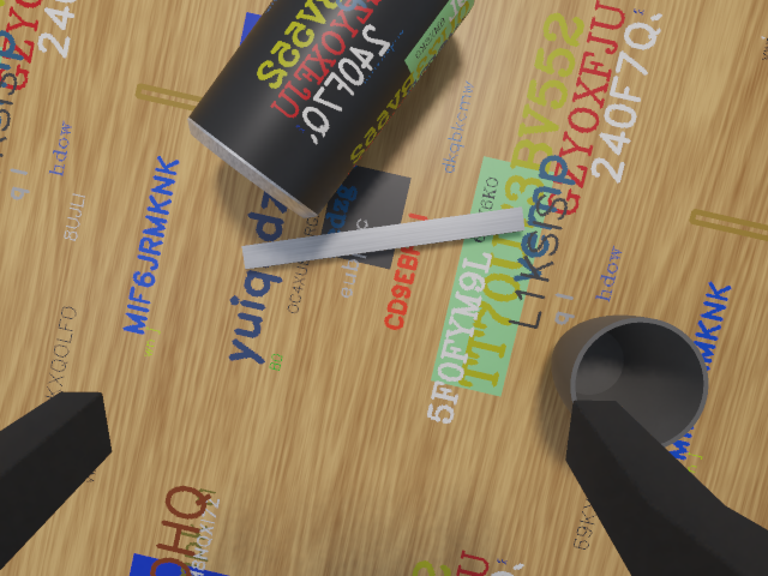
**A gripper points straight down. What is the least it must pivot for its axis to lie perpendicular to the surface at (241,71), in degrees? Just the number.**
29

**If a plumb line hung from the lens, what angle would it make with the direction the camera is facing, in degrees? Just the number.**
3

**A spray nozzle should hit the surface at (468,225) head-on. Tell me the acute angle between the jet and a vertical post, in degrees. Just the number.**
0

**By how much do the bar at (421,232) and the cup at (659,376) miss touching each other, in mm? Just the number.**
52

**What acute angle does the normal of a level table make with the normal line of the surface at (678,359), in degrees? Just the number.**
86

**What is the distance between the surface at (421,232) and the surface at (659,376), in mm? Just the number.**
128

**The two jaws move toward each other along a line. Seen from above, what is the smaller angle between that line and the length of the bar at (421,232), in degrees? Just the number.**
9

